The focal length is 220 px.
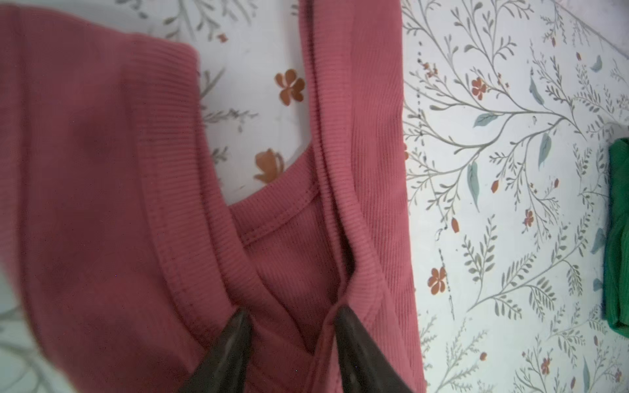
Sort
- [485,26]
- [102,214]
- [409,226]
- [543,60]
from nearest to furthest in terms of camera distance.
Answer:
[102,214] < [409,226] < [485,26] < [543,60]

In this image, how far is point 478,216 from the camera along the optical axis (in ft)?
0.51

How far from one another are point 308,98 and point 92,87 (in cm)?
8.7

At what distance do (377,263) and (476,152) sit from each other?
11.6 centimetres

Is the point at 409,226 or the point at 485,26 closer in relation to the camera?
the point at 409,226

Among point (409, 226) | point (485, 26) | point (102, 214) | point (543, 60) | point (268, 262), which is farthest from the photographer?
point (543, 60)

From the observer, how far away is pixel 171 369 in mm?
82

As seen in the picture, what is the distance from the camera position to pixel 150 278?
0.272ft

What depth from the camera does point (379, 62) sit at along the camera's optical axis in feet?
0.40

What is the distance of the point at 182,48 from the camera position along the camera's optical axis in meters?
0.09

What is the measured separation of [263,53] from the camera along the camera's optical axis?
0.348 feet

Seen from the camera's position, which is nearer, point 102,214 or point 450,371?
point 102,214

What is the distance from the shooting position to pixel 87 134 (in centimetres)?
7.9

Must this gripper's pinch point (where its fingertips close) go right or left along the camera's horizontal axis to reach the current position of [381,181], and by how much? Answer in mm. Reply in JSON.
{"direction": "right", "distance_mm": 47}

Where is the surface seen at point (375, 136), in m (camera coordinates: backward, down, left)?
(-0.121, -0.030, -0.044)

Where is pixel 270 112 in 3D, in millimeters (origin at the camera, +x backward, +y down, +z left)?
(-106, -37, 12)

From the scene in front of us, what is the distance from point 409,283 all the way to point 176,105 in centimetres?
14.4

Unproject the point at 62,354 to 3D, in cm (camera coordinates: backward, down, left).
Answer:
(-7.5, 5.2, 8.0)

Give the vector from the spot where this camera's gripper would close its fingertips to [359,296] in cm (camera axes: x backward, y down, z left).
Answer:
(-0.8, -0.7, -3.0)

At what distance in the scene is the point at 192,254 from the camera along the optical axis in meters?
0.09

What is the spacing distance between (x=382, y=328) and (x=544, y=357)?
0.589ft

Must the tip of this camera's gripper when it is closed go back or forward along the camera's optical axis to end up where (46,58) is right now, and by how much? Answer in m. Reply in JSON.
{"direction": "back", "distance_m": 0.019}

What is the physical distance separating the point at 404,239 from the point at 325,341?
0.222ft

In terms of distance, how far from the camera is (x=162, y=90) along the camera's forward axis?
84mm

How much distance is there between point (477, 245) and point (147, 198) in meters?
0.20

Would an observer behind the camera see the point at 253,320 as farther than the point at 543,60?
No

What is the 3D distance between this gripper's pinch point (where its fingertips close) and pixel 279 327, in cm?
1.0
